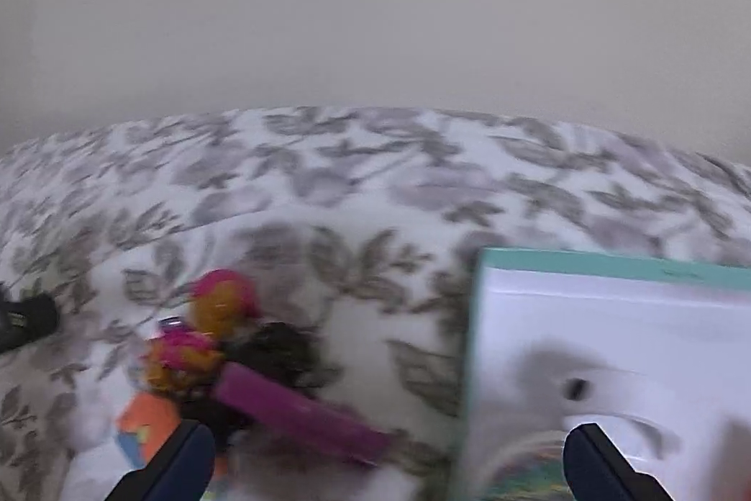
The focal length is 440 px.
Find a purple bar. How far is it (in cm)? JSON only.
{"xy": [319, 425], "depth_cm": 18.9}
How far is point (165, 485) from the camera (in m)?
0.079
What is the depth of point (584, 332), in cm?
21.3
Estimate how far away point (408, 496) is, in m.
0.183
